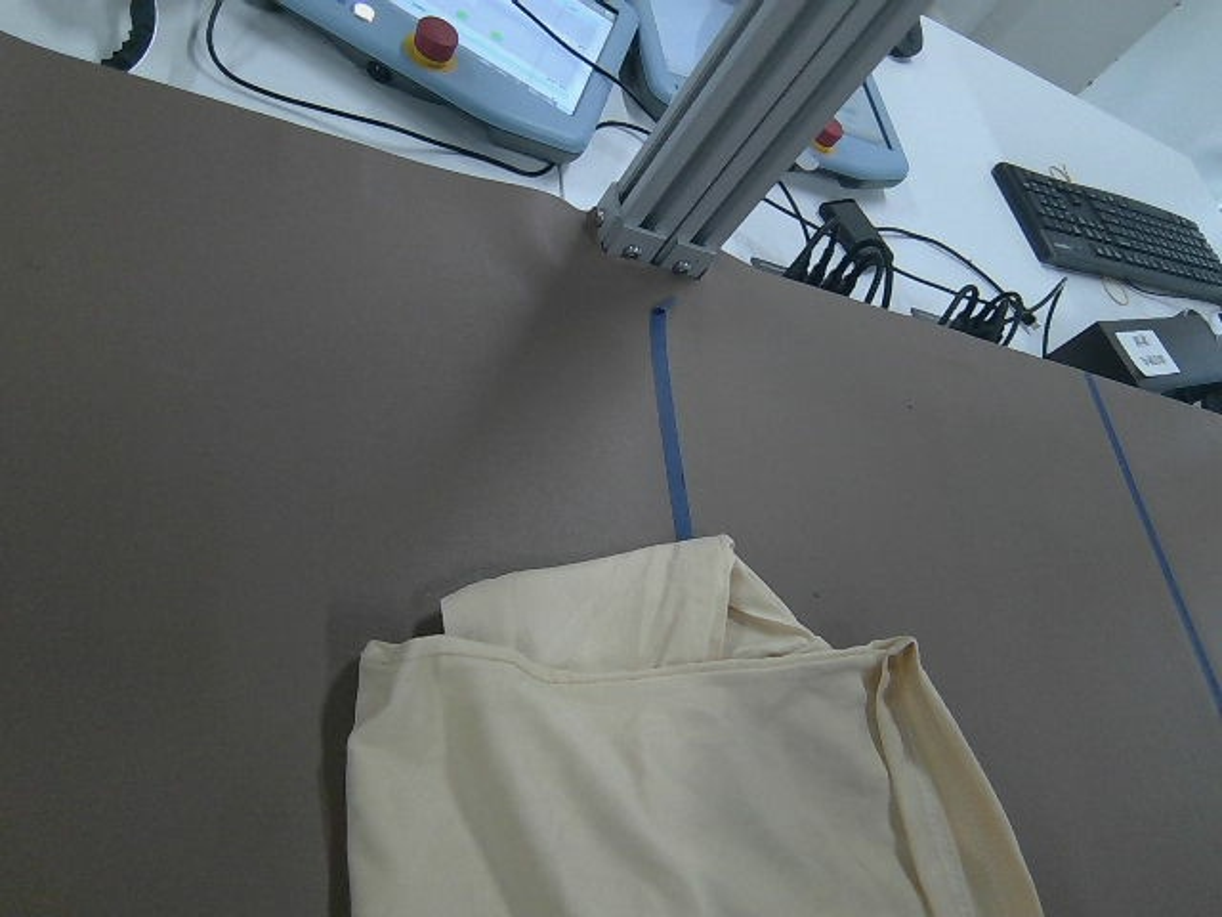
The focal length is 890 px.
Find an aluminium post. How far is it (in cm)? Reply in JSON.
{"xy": [745, 117], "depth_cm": 41.1}
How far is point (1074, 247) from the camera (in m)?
1.017
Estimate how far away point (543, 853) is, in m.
0.304
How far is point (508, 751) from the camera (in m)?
0.303
